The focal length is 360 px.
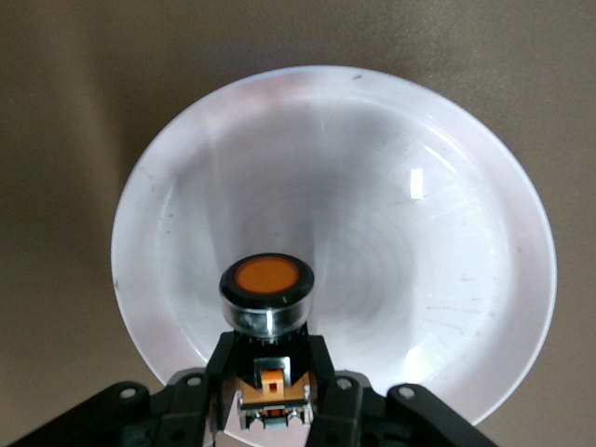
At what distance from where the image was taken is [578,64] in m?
0.129

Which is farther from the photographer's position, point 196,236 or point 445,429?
point 196,236

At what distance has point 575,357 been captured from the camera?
0.168 meters

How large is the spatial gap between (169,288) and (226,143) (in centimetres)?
7.8

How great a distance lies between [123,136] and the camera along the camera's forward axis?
160 millimetres

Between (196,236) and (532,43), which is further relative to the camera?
(196,236)

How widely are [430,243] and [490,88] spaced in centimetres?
6.5

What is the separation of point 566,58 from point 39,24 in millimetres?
207

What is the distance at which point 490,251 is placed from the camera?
0.151 meters

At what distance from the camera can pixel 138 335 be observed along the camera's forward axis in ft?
0.568

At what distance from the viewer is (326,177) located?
0.152 meters

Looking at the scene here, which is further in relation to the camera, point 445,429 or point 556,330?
point 556,330

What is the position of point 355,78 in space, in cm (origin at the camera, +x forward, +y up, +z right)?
(12.4, 5.1, 1.9)

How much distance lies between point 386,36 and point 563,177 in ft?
0.294

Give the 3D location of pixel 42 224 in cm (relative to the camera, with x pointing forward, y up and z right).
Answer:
(18.1, 0.0, -13.1)

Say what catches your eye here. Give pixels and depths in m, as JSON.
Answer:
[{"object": "orange switch", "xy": [265, 280], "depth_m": 0.141}, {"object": "plate", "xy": [391, 206], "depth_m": 0.153}]

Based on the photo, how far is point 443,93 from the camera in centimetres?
13.8

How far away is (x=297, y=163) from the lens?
0.494 ft
